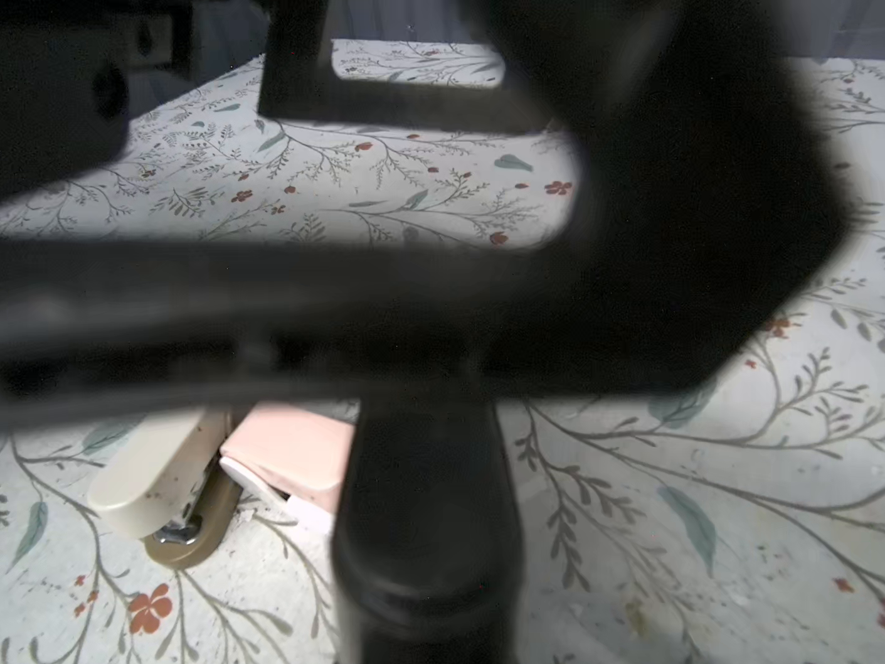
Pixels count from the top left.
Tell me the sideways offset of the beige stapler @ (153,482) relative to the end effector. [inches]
Laterally, the beige stapler @ (153,482) lies away from the gripper tips by 3.2 inches left.
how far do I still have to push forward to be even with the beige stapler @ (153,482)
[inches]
Looking down the gripper's axis, the fingertips are behind the beige stapler @ (153,482) by 1.6 inches.
